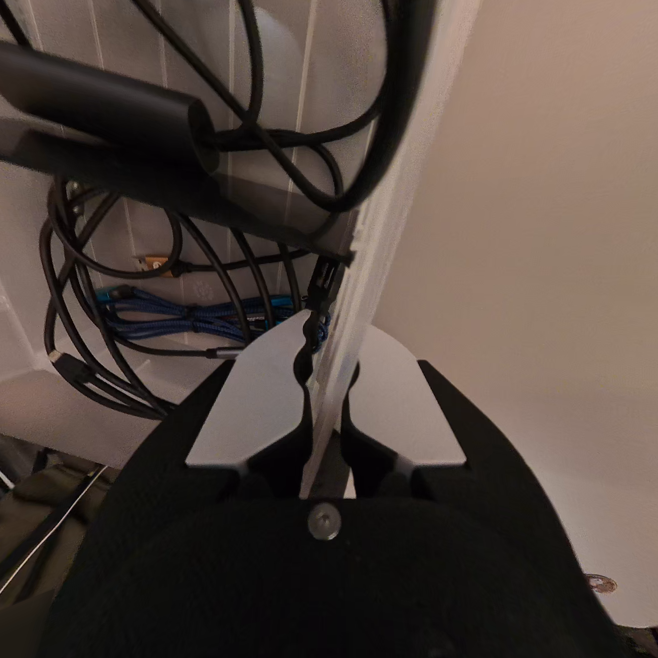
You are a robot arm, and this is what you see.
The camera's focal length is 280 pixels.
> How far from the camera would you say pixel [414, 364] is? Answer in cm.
about 9.3 cm
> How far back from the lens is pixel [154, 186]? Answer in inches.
about 4.0 in
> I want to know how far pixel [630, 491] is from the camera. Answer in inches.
about 7.7 in
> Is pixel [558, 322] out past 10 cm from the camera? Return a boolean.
true
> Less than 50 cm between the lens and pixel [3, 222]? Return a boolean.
true
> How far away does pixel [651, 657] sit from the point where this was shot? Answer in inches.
about 57.1 in
